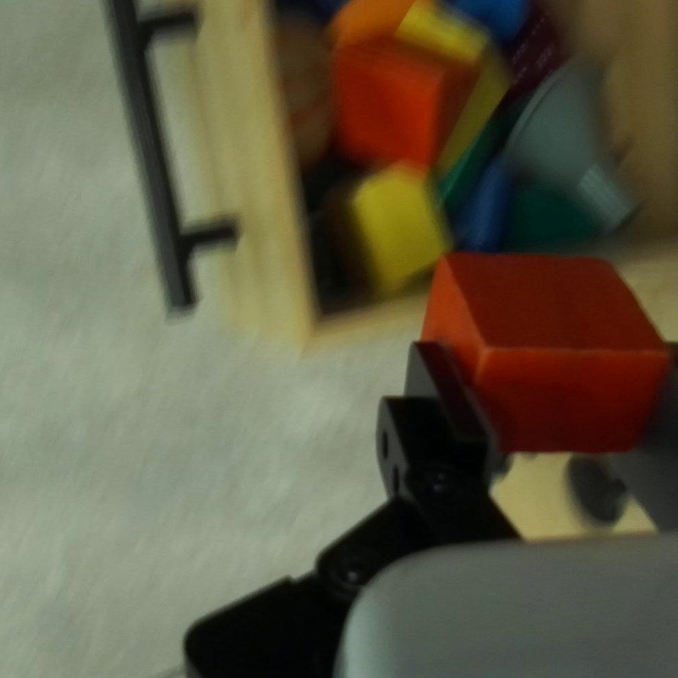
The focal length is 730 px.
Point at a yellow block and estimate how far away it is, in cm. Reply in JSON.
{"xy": [399, 224], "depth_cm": 31.1}
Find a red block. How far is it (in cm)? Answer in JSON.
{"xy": [544, 328], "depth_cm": 14.3}
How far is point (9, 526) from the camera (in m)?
0.355
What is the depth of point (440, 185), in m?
0.323
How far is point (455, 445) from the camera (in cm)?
12.0
